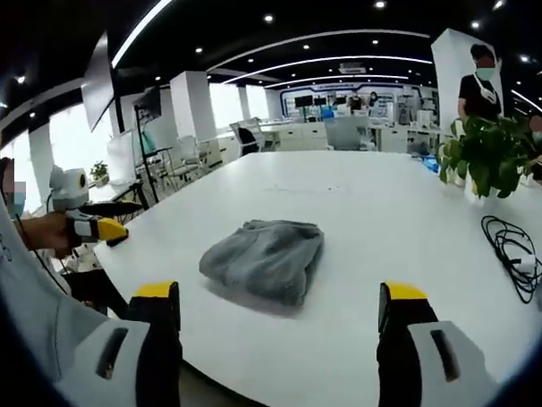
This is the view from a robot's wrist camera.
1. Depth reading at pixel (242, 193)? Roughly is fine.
0.7 m
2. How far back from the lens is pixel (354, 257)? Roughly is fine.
0.3 m
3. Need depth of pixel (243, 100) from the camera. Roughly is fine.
6.0 m
